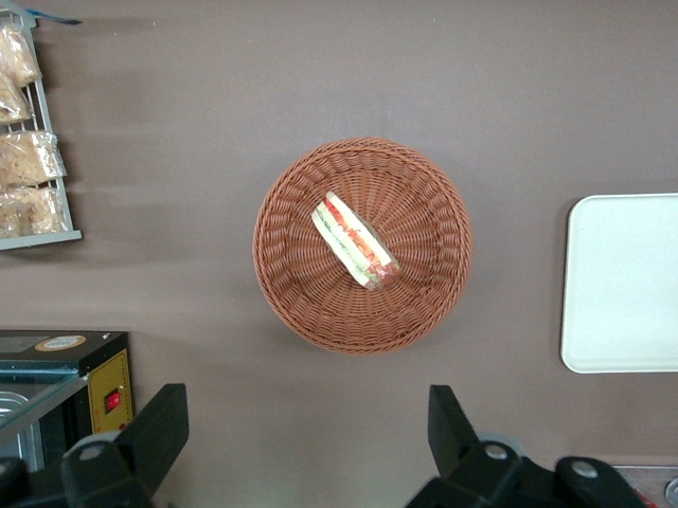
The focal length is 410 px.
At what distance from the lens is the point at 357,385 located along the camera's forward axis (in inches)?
25.15

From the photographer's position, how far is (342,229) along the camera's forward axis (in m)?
0.519

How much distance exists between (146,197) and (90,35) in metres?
0.233

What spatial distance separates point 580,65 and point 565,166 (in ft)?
0.445

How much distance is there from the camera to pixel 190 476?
0.674 m

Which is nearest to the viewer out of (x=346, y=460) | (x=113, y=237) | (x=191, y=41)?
(x=191, y=41)

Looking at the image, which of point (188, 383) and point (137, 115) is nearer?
point (137, 115)

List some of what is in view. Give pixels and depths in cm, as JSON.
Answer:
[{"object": "tray", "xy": [625, 284], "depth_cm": 59.8}, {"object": "sandwich", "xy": [355, 239], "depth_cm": 50.1}]

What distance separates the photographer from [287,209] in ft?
1.886

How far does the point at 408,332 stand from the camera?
572mm

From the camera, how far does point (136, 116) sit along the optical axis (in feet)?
1.925

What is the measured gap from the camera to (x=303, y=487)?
669 mm

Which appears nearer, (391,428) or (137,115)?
(137,115)

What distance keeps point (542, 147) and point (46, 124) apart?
704 millimetres

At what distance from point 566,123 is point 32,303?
838 mm

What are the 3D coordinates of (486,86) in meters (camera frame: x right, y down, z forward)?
(0.200, -0.239, 0.564)

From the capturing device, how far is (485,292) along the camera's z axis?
0.609 m

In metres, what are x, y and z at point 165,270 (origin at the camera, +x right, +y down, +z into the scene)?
(-0.267, 0.016, 0.621)
